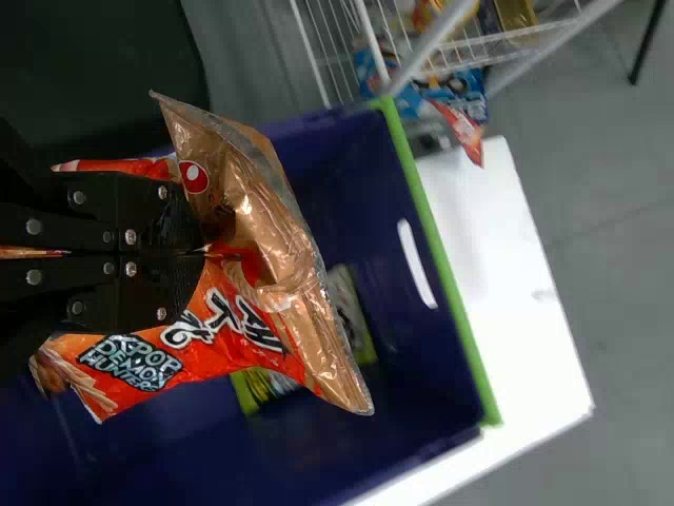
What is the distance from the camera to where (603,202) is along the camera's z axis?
1.163 m

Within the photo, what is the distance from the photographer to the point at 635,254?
117.8 cm

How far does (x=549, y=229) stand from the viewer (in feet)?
3.653

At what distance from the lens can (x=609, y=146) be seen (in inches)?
46.46

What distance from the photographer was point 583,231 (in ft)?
3.743

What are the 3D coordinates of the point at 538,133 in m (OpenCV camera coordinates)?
(0.537, -0.321, 1.126)

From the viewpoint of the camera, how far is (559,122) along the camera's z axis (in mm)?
1144

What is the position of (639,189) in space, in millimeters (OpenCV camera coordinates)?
(867, -179, 1196)

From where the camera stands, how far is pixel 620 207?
46.28 inches

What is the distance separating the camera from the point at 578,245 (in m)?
1.133

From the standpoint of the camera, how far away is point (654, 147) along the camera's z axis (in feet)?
4.001
